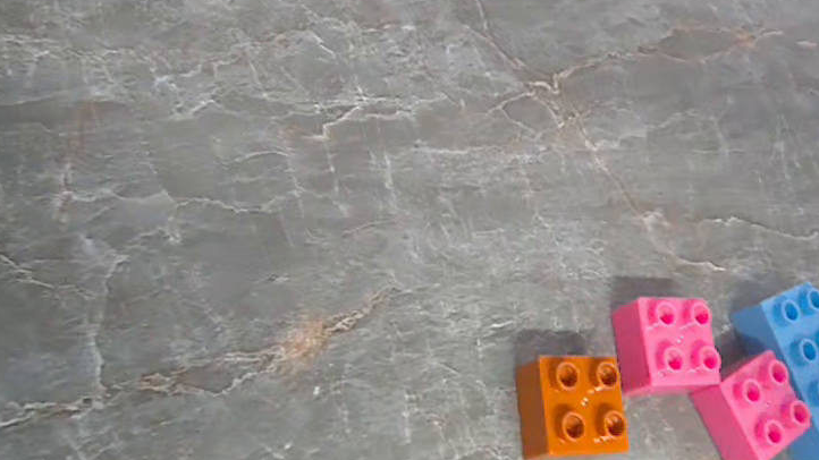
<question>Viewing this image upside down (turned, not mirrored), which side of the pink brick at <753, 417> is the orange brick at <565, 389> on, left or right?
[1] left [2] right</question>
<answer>[2] right</answer>
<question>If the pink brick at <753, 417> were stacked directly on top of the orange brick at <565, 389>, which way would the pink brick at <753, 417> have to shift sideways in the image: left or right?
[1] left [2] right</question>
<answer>[1] left</answer>
